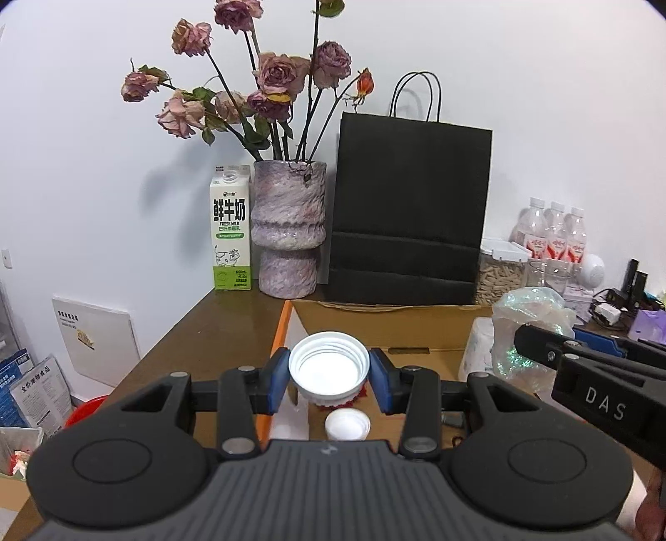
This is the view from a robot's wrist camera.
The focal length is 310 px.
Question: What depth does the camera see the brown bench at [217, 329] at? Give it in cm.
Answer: ~44.7 cm.

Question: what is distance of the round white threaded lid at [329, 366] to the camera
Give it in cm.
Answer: ~14.3 cm.

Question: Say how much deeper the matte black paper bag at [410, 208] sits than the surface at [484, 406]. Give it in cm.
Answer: ~41.7 cm.

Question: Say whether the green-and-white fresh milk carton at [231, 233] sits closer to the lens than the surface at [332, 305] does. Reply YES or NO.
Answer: NO.

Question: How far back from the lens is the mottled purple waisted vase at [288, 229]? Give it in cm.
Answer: ~50.5 cm.

